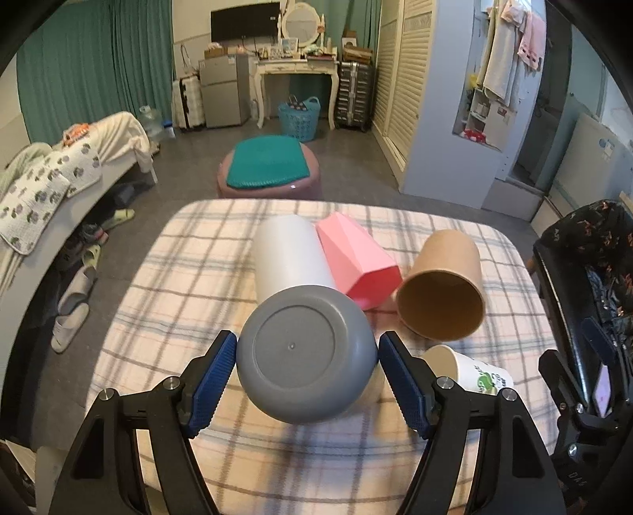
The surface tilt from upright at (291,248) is 87°.
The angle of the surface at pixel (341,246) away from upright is 57°.
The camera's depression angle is 47°.
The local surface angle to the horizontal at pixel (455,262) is 17°.
